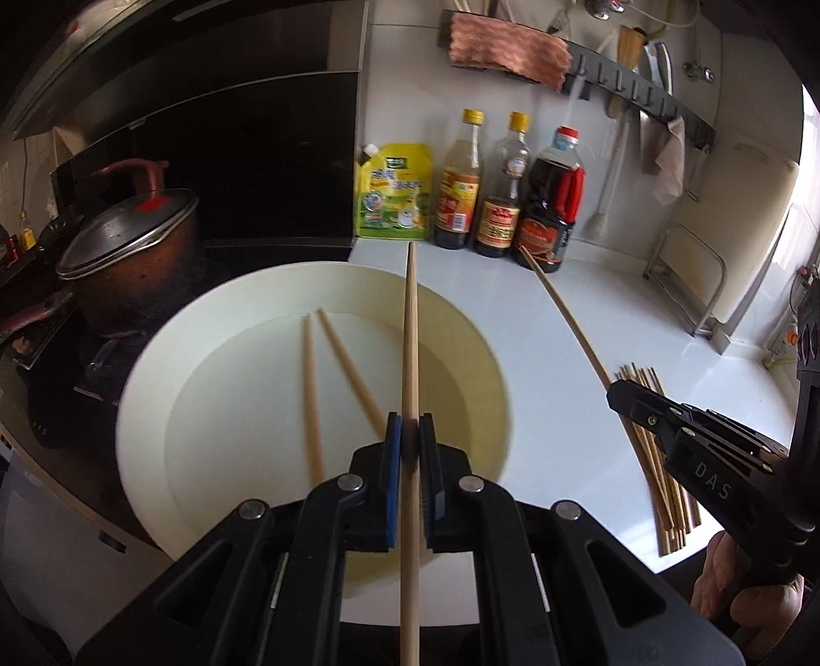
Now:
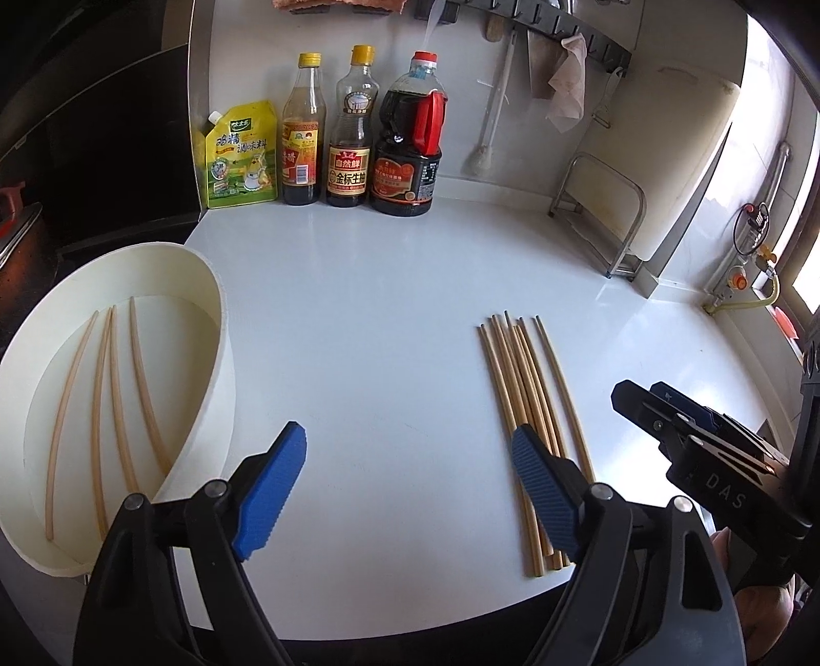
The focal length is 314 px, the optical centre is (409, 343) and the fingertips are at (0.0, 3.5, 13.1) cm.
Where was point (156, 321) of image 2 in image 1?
[358, 337]
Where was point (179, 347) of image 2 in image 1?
[393, 365]
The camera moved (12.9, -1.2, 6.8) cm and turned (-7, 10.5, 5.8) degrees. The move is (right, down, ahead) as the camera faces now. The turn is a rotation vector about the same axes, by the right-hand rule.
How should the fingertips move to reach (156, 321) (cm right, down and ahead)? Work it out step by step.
Same point in image 1: (358, 337)
Lens distortion: too large to triangulate
Estimated depth ~ 22.1 cm
Right of the camera ~ -23.4 cm
Down from the camera ~ -2.0 cm
Offset = (right, down, depth) - fingertips = (-23.4, -2.0, 22.1) - (0.0, 3.5, 13.1) = (-23.4, -5.5, 9.0) cm
Between the fingers? no
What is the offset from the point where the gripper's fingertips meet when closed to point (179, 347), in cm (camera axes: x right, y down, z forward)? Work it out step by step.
Same point in image 1: (393, 365)
Lens distortion: too large to triangulate
Estimated depth ~ 21.1 cm
Right of the camera ~ -19.2 cm
Down from the camera ~ 0.3 cm
Offset = (right, down, depth) - fingertips = (-19.2, 0.3, 21.1) - (0.0, 3.5, 13.1) = (-19.2, -3.2, 8.0) cm
Between the fingers? no
